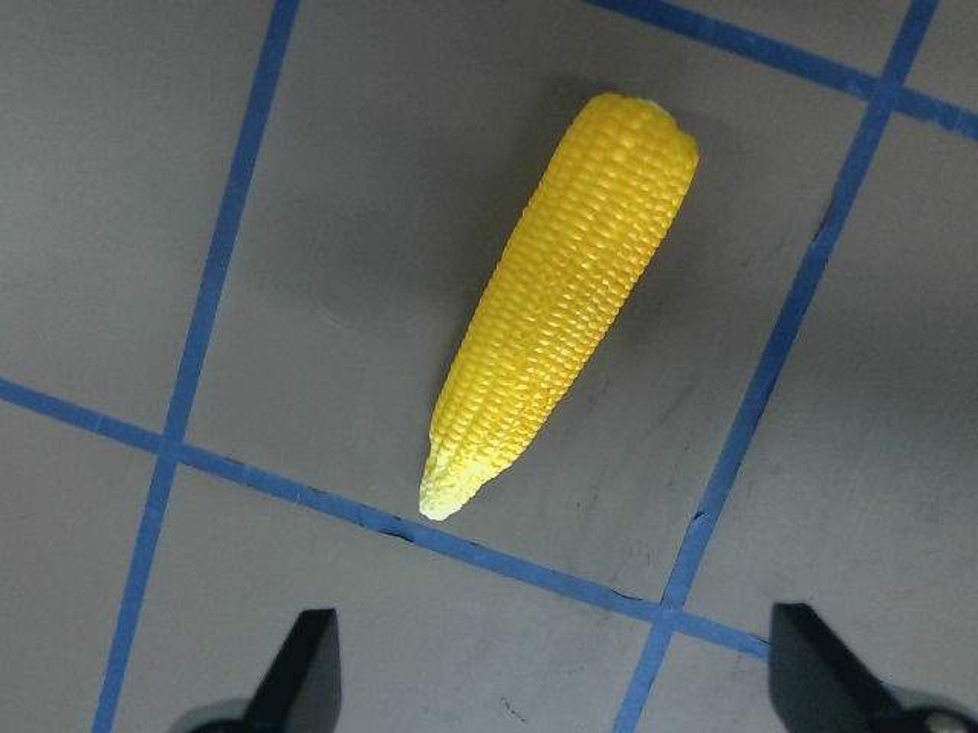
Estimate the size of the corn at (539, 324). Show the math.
Real size ≈ 17.8 cm
Endpoints: (438, 518), (655, 106)
Apparent size = sqrt((655 - 438)^2 + (518 - 106)^2) = 466 px
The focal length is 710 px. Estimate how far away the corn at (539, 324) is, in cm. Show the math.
Depth = focal length * real size / apparent size = 710 * 17.8 / 466 = 27.1 cm
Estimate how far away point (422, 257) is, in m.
0.298
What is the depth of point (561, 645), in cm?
32.5
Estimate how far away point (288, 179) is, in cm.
29.4
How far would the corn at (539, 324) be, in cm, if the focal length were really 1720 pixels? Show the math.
Depth = focal length * real size / apparent size = 1720 * 17.8 / 466 = 65.7 cm
